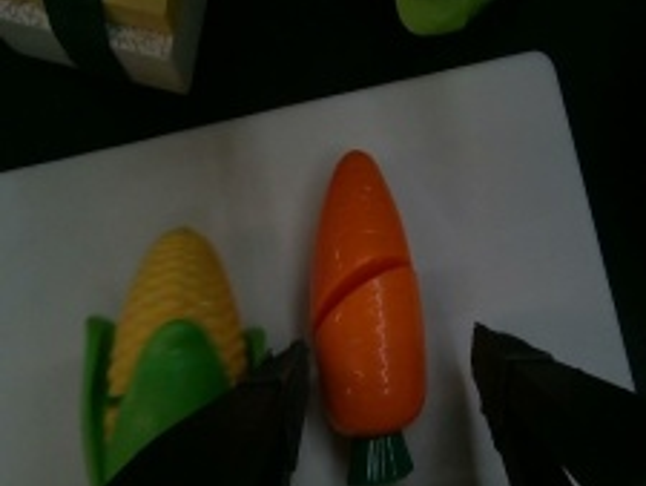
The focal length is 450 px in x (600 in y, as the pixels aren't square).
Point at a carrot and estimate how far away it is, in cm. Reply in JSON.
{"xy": [366, 303], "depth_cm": 12.9}
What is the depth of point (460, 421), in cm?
15.6
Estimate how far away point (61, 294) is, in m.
0.153
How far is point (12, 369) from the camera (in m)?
0.148
